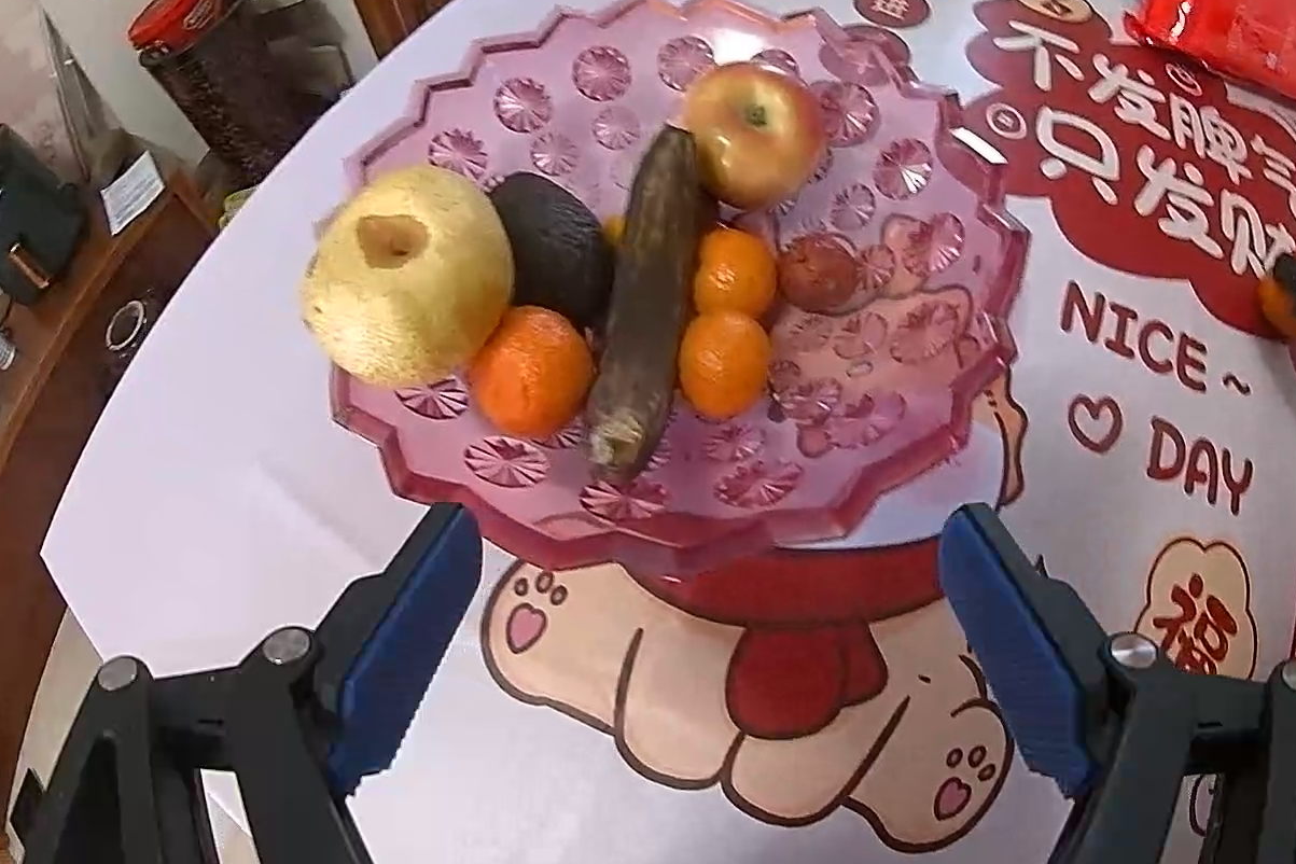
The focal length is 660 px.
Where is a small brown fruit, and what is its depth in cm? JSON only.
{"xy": [817, 274], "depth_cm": 26.0}
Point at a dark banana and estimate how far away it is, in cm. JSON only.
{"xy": [646, 296], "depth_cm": 24.1}
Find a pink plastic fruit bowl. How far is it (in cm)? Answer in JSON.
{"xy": [910, 207], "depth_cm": 26.8}
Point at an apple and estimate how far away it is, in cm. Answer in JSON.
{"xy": [755, 134], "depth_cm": 26.0}
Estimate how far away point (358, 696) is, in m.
0.066
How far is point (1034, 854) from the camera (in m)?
0.171
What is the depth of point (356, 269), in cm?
17.6
